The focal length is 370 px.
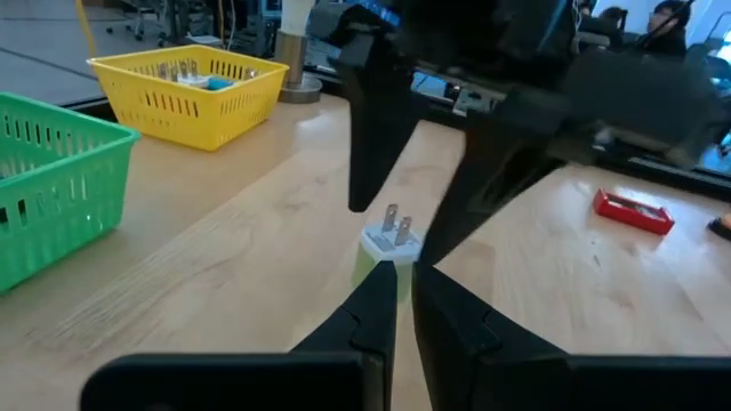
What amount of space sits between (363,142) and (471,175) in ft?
0.232

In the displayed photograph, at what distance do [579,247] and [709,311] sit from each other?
0.088 meters

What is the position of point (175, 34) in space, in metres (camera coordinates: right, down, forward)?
(-1.981, -1.796, 3.760)

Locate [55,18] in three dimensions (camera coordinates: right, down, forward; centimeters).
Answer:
(-350.2, -213.8, 410.3)

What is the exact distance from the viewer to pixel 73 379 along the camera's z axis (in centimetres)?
14.0

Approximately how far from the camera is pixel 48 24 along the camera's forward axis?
3.833 meters

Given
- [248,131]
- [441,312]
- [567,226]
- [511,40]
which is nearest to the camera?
[441,312]

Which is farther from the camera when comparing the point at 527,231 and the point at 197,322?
the point at 527,231

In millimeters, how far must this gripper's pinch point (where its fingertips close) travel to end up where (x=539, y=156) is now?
68

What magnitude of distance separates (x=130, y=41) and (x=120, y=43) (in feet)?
0.624

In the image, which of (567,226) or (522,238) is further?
(567,226)

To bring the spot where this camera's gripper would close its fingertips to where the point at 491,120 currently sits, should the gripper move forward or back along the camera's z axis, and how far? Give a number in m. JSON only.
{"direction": "forward", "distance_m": 0.019}

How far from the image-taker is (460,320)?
70 mm

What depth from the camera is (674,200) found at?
0.433m

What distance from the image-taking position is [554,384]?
38 mm

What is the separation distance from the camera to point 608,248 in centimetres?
30.3

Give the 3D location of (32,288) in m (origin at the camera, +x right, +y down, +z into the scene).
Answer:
(-0.157, 0.037, 0.171)

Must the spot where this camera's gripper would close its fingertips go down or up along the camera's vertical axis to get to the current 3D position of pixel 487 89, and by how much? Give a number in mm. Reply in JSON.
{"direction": "up", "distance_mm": 67}

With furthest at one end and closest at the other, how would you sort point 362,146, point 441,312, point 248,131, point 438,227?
1. point 248,131
2. point 362,146
3. point 438,227
4. point 441,312

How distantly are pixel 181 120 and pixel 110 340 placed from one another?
201 millimetres

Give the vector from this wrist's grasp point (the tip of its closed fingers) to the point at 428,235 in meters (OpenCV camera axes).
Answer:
(0.016, -0.008, 0.049)

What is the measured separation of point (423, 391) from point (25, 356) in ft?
0.529

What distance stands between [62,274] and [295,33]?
389mm

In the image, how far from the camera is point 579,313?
22.6cm

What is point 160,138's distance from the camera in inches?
12.82

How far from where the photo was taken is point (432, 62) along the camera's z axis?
14.8 centimetres

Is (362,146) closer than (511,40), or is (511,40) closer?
(511,40)
